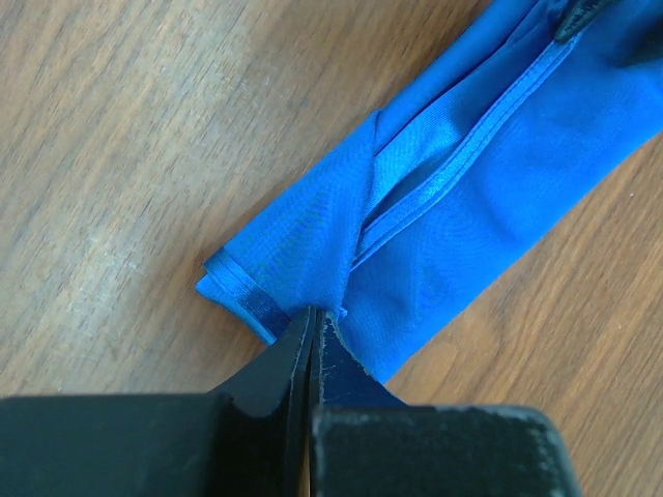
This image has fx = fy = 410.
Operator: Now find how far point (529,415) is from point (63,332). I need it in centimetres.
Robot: 15.3 centimetres.
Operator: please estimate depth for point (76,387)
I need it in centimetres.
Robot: 14.1 centimetres.
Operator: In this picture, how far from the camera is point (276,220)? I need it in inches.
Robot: 5.6 inches.
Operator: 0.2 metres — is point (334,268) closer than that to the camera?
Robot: Yes.
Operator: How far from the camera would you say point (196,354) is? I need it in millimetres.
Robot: 150 millimetres.
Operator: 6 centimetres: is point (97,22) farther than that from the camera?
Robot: Yes.
